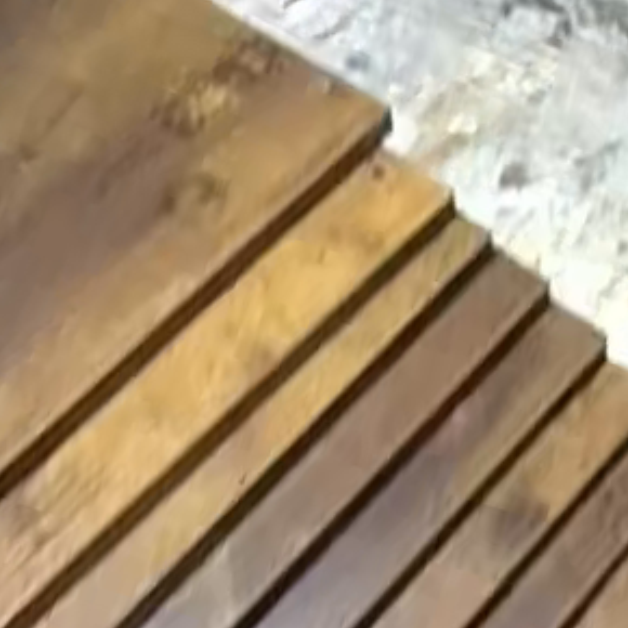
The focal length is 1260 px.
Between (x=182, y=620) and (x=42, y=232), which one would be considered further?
(x=42, y=232)

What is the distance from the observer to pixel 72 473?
1.191 feet

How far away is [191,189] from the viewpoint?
40.1cm

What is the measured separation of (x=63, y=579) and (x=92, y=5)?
0.678 feet

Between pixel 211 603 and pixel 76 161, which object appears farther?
pixel 76 161

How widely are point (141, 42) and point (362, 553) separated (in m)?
0.190

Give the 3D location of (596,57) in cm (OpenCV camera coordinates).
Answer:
(13.1, -11.9, 56.9)

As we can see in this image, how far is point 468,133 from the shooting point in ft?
1.829

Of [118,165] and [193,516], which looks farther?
[118,165]

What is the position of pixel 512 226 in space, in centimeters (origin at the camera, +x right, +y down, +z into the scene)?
(8.4, -3.7, 52.8)

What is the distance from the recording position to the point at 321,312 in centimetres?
38.3

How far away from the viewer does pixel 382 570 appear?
376 mm

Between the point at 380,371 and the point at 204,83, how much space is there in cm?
11.6

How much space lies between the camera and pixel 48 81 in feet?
1.432

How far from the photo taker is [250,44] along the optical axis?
0.433m

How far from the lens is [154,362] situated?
1.242ft

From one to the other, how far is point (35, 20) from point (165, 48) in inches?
2.18

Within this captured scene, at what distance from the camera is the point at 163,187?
0.404 metres

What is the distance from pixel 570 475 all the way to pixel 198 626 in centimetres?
12.2

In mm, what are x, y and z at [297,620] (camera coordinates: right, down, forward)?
(-4, 87, 369)

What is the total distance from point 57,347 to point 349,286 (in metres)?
0.088
